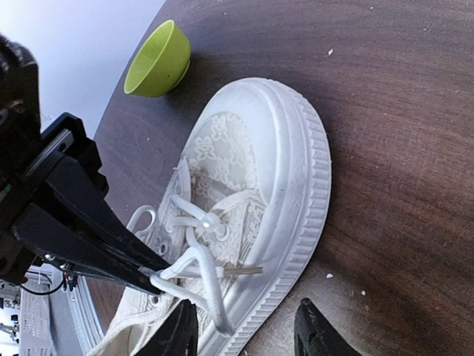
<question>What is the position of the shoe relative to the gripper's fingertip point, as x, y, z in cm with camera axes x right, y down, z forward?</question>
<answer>(-0.4, -3.1, 2.4)</answer>
